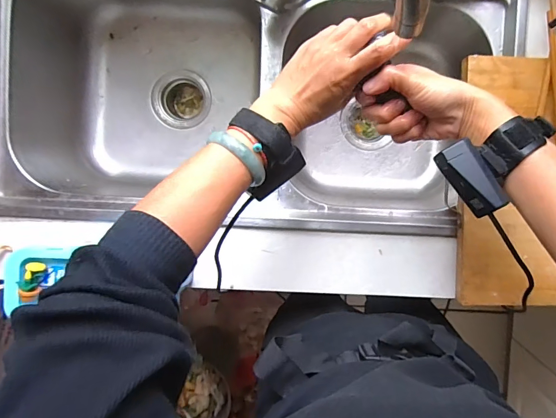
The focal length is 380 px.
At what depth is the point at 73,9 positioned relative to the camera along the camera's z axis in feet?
2.117

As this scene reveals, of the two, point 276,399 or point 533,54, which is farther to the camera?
point 533,54

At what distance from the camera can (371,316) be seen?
0.524 metres

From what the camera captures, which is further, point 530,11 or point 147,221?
point 530,11

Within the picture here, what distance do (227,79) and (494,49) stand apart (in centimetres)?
45.9

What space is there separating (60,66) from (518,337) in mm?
1375

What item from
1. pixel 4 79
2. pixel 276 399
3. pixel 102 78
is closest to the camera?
pixel 276 399

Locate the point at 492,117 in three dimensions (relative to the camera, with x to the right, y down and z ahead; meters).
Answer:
(0.197, -0.083, 0.317)

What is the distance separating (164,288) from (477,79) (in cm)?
44.5

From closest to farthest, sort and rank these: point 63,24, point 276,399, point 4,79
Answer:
point 276,399, point 4,79, point 63,24

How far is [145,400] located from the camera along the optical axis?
0.235 metres

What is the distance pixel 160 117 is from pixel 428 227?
52.4cm

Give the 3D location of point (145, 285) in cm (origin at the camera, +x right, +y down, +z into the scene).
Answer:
(-8.9, 5.1, 27.9)

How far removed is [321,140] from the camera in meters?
0.682

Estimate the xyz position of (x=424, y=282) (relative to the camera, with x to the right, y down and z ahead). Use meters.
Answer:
(0.210, 0.104, 0.525)

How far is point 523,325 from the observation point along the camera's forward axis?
1.119 m

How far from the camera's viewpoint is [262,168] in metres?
0.352

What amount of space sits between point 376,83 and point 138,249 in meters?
0.242

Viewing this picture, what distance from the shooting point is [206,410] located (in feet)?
3.959

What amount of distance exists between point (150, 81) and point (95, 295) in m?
0.565

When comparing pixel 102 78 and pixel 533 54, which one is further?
pixel 102 78

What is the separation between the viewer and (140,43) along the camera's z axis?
72.0cm

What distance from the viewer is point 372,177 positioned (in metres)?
0.686
